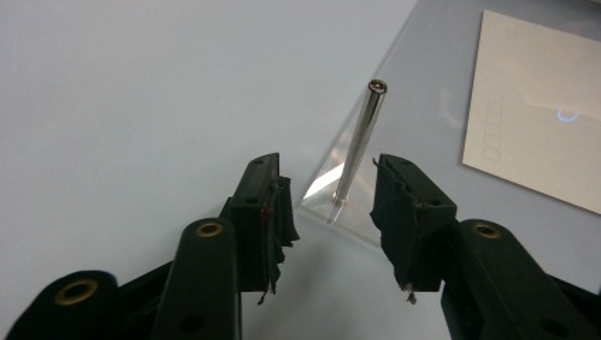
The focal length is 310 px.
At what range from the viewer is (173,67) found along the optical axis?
0.199 meters

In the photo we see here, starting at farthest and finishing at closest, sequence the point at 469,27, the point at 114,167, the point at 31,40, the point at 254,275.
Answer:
1. the point at 469,27
2. the point at 31,40
3. the point at 114,167
4. the point at 254,275

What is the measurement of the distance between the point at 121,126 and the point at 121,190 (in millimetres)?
42

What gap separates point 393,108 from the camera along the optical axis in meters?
0.192

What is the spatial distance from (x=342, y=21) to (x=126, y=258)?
0.222 meters

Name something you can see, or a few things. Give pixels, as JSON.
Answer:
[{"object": "thin metal pin", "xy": [360, 139]}]

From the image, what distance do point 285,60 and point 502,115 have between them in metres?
0.147

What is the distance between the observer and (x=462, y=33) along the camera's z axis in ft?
0.826

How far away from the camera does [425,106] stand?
196mm

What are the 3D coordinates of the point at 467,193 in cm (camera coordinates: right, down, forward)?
(8.7, 1.2, 16.1)

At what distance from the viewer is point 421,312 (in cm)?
12.5

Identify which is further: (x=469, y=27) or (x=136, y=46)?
(x=469, y=27)

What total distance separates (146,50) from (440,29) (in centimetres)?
22.7

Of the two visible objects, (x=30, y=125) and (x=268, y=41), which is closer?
(x=30, y=125)

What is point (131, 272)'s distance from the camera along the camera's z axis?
0.409 ft

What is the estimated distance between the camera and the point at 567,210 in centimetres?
16.0

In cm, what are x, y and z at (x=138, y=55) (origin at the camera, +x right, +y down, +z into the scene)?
(-10.7, -7.6, 20.2)

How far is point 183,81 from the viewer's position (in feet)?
0.628
